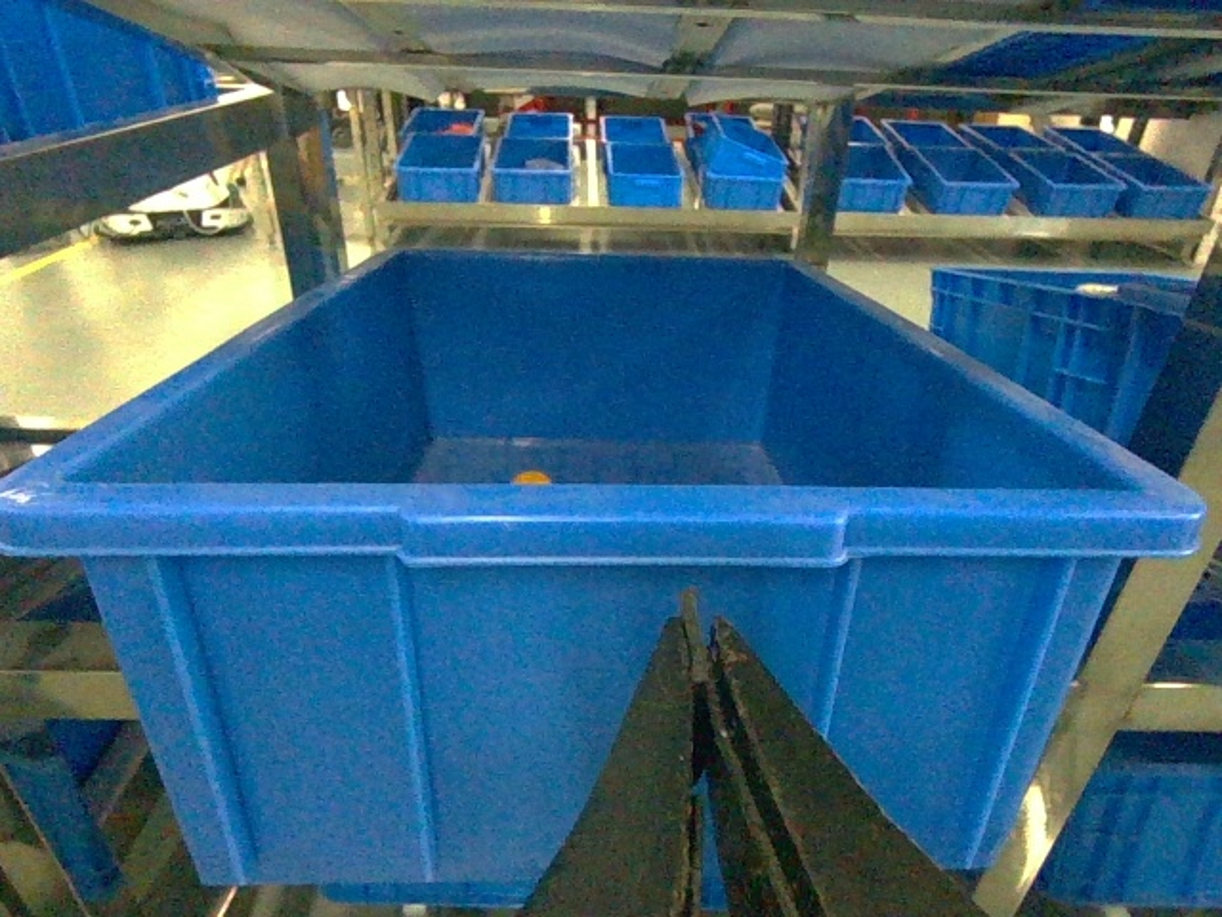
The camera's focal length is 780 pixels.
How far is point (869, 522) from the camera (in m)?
0.215
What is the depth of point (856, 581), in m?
0.227
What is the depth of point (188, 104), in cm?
76.2
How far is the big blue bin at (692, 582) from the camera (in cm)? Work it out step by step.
True size ≈ 30.4 cm
Edges: (89, 569), (1106, 591)
Size in the image = sqrt((1106 - 89)^2 + (591 - 569)^2) = 1017 px
Depth = focal length * true size / size in the image = 780 * 30.4 / 1017 = 23.3 cm
